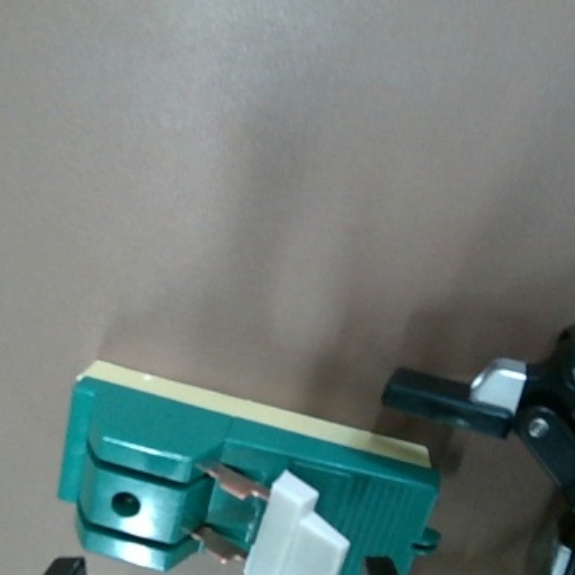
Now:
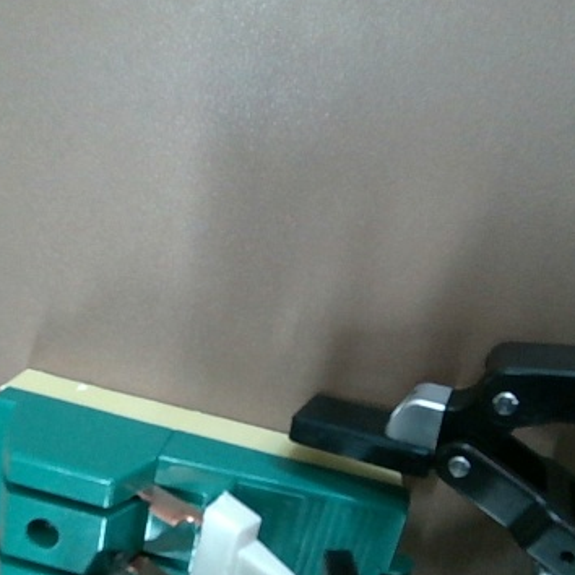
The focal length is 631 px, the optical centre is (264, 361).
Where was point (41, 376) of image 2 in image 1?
[110, 367]
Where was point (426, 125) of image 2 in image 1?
[461, 154]
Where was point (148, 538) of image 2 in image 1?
[211, 511]
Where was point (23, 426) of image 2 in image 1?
[105, 411]
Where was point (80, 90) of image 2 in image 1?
[155, 115]
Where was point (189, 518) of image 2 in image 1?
[254, 493]
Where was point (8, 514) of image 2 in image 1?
[95, 488]
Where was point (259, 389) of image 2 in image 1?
[305, 381]
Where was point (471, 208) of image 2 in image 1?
[498, 227]
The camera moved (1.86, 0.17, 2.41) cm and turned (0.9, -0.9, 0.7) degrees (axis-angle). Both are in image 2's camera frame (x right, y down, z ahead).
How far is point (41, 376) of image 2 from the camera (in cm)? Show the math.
Same point in image 1: (110, 367)
Lens distortion: small
Without the rotation = (110, 367) rotated by (-0.9, 0.9, -0.7) degrees = (121, 379)
Parallax in x = 121 − 41 = 80 px
Pixels from centre = 121 − 264 = -143 px
Depth = (focal length × move right − pixels from centre × move ahead) / parallax = (631 × 1.86 − (-143) × 2.41) / 80 = (1173.66 − (-344.63)) / 80 = 1518.29 / 80 = 19.0 cm
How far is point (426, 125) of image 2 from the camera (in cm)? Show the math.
Same point in image 1: (461, 154)
Lens distortion: small
Without the rotation = (461, 154) rotated by (-0.9, 0.9, -0.7) degrees = (468, 161)
Parallax in x = 468 − 426 = 42 px
Pixels from centre = 468 − 264 = 204 px
Depth = (focal length × move right − pixels from centre × move ahead) / parallax = (631 × 1.86 − 204 × 2.41) / 42 = (1173.66 − 491.64) / 42 = 682.02 / 42 = 16.2 cm
